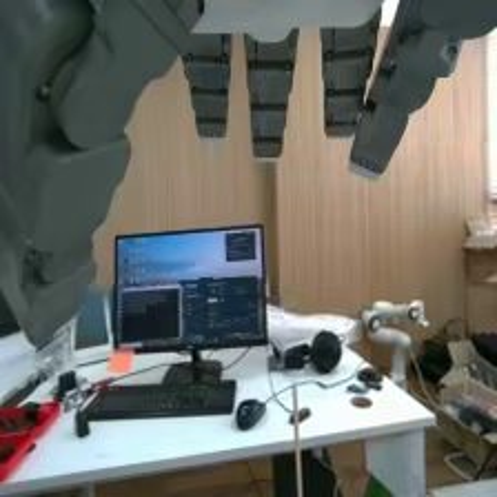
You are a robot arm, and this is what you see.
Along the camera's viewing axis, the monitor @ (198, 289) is 108.4 centimeters out.
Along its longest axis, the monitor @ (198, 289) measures 53.4 centimeters.
